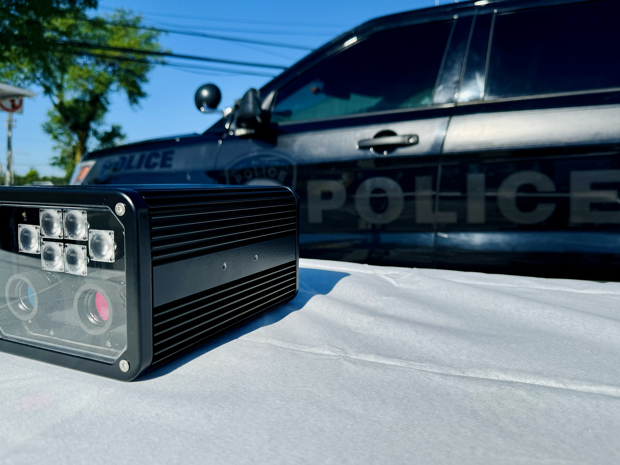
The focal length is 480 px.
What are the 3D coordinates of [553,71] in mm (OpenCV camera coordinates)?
(1047, -692, 2058)

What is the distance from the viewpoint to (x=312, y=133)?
243 centimetres

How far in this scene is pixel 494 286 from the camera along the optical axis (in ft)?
5.61

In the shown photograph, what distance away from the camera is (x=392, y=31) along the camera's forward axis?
2.44m

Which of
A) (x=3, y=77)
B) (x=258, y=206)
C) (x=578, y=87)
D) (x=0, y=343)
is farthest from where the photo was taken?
(x=3, y=77)

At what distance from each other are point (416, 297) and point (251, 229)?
64cm

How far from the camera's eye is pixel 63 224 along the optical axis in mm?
887

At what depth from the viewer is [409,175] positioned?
7.17 feet

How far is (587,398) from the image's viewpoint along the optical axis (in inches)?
32.0

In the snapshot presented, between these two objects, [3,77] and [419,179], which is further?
[3,77]

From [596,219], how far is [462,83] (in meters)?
0.82

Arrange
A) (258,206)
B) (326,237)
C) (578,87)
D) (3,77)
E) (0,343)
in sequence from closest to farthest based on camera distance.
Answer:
(0,343)
(258,206)
(578,87)
(326,237)
(3,77)

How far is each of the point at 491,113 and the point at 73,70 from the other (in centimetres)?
3009

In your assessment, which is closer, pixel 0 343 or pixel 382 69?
pixel 0 343

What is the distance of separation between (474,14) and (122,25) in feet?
93.2

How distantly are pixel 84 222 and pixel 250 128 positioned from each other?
1.77 metres

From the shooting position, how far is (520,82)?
82.7 inches

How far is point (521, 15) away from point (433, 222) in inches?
41.1

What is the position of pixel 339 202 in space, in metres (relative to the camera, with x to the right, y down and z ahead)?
(0.14, -0.15, 2.35)

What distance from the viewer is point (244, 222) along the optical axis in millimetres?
1151

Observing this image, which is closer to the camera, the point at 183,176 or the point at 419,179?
the point at 419,179

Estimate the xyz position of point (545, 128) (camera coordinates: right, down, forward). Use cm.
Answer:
(96, -42, 195)

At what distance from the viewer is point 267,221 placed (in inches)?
49.9
